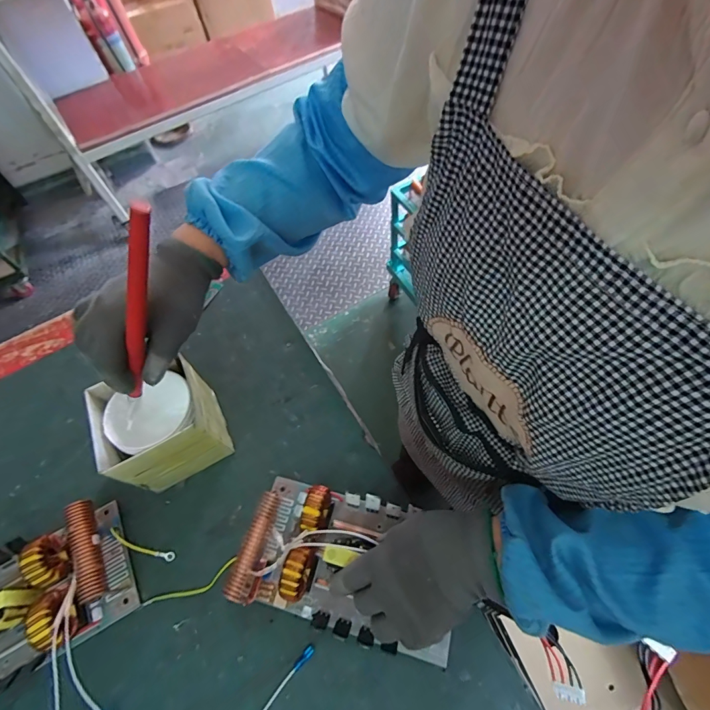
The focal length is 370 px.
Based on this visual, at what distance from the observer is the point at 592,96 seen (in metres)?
0.16

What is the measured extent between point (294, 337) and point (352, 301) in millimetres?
1037

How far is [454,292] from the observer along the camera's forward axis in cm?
24.2

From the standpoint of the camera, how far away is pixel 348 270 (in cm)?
167.4

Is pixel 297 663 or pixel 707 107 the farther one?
pixel 297 663

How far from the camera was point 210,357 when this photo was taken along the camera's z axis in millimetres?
562

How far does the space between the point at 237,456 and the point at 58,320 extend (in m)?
0.44

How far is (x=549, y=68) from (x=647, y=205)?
0.07m

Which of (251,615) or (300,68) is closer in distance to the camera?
(251,615)

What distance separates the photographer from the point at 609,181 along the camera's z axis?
0.520ft

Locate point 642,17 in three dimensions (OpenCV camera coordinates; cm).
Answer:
(10.4, -12.2, 13.5)

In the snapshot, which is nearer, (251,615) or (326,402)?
(251,615)

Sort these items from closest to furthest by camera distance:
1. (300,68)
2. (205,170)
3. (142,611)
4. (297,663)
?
(297,663), (142,611), (300,68), (205,170)

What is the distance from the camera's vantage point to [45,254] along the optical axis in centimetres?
219.1

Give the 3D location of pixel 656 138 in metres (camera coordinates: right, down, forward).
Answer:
(0.114, -0.082, 0.141)

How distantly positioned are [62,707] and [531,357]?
1.831 feet

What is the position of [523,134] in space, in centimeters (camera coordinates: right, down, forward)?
(8.3, -10.8, 18.3)

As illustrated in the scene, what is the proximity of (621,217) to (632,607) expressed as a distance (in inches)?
9.59

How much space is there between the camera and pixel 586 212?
6.59 inches

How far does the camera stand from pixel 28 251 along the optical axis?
219.1 centimetres

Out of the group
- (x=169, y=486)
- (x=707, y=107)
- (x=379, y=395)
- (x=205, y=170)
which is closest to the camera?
(x=707, y=107)

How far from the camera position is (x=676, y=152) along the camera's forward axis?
0.14 m

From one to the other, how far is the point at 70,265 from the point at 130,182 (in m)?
0.69
